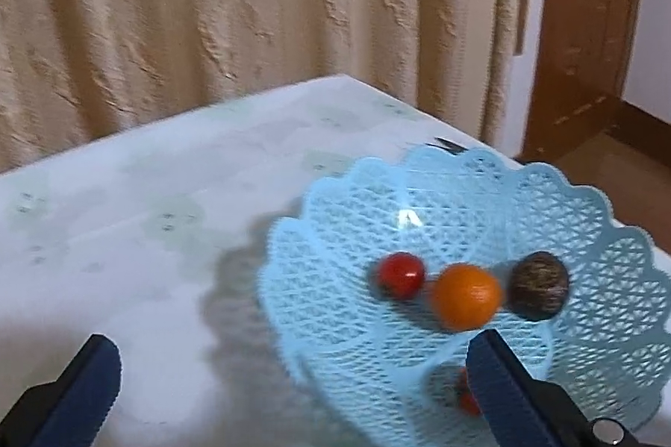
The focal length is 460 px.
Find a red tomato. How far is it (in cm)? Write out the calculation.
Pixel: (399, 274)
Edge pixels: (376, 276), (425, 276)
Size in pixels = 425 - 376 = 49 px
Actual size ≈ 2.7 cm
Depth = focal length * actual size / size in pixels = 460 * 2.7 / 49 = 25.3 cm
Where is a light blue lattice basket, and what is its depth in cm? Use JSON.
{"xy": [382, 364], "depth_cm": 22.2}
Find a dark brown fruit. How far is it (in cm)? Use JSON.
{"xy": [540, 283], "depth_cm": 22.5}
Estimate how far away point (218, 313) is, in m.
0.263
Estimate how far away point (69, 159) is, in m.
0.389
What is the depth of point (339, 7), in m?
0.696
